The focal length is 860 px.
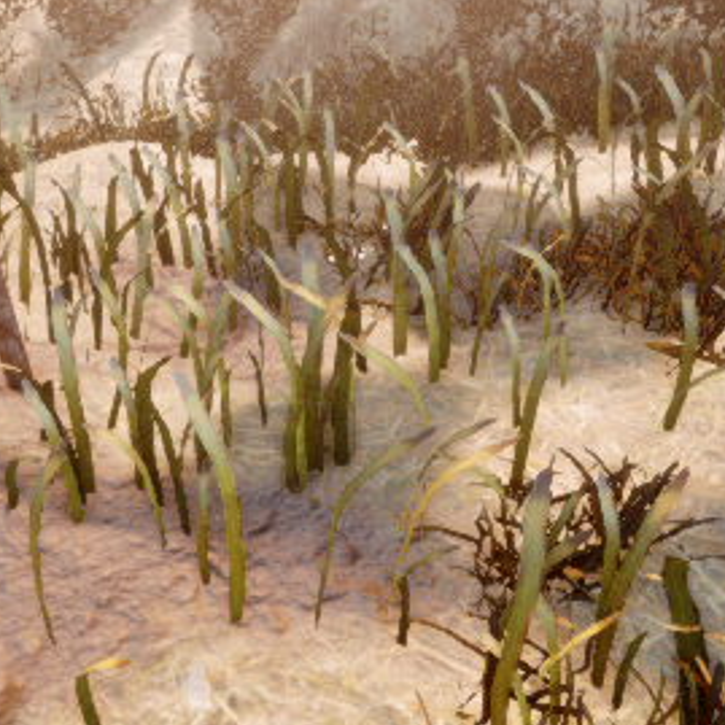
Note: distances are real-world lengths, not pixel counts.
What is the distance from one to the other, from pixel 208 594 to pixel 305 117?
18.7 feet

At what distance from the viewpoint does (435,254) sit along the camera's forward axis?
5179 millimetres

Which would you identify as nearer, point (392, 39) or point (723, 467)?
point (723, 467)

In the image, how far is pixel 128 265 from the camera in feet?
22.5

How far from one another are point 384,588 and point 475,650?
19.8 inches

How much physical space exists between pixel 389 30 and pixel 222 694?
1047cm

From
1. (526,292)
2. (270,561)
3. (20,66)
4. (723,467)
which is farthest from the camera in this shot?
(20,66)

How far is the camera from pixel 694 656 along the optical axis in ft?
9.92

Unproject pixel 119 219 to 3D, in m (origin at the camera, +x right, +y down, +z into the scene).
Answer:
(-2.13, -1.24, 7.38)

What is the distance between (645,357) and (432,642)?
2.43 metres

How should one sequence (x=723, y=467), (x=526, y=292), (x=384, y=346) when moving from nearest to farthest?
(x=723, y=467), (x=384, y=346), (x=526, y=292)

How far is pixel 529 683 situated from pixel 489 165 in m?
6.51

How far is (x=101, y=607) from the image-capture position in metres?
3.50

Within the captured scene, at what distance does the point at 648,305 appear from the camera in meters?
5.83

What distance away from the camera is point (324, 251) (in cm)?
641

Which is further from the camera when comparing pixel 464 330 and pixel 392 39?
pixel 392 39

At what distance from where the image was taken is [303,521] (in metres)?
4.03

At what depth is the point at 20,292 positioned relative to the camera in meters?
6.06

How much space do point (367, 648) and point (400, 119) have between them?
7.43 m

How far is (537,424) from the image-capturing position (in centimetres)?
480

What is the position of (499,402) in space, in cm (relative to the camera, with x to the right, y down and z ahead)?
(70, 24, 497)

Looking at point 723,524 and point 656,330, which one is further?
point 656,330

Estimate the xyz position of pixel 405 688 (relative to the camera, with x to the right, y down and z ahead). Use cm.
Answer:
(15, 125, 331)
